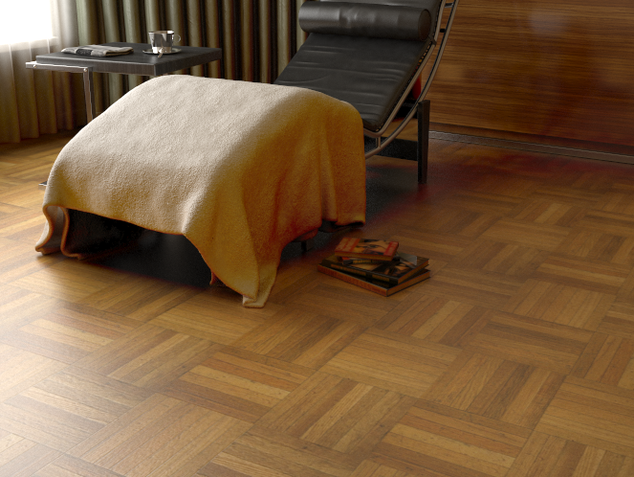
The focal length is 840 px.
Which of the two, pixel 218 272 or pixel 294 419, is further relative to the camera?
pixel 218 272

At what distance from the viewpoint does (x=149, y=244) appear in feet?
9.19

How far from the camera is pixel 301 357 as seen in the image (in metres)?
2.05

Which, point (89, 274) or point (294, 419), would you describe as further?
point (89, 274)

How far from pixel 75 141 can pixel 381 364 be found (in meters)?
1.19

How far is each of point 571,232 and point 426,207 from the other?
55 centimetres

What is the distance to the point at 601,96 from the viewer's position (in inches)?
146

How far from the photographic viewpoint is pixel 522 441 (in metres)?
1.71

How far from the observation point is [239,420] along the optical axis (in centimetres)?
180

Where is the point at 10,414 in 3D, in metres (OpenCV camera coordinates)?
(-0.64, 0.37, 1.85)

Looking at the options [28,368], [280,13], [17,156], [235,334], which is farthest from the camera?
[280,13]

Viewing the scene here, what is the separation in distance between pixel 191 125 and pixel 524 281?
1.08 metres

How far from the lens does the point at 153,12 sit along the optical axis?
4097mm

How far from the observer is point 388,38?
11.1ft

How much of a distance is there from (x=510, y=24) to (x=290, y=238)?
6.01 feet

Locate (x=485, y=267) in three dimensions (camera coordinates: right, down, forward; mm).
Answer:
(519, 90, 2580)

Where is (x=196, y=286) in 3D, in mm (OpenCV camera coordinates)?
(-343, 137, 2468)

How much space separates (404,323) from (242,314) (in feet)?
1.42

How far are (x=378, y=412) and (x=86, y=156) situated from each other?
122 cm

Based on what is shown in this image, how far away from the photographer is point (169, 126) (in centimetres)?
251

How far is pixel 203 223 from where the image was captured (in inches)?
89.6

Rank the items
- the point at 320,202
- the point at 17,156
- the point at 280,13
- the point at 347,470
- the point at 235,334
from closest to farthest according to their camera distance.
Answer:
the point at 347,470 < the point at 235,334 < the point at 320,202 < the point at 17,156 < the point at 280,13
